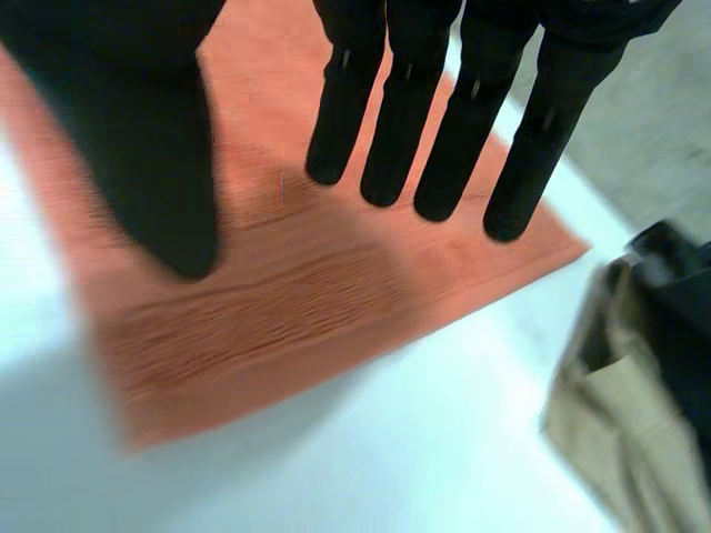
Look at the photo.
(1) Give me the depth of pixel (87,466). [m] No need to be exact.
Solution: It's about 0.13 m away.
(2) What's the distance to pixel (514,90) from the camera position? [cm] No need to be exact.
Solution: It's about 60 cm away.
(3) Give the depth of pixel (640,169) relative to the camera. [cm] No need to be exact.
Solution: 54 cm.
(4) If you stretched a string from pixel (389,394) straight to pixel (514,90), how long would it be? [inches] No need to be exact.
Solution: About 21 in apart.
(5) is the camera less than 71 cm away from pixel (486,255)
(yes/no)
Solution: yes
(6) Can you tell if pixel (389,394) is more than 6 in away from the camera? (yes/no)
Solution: yes
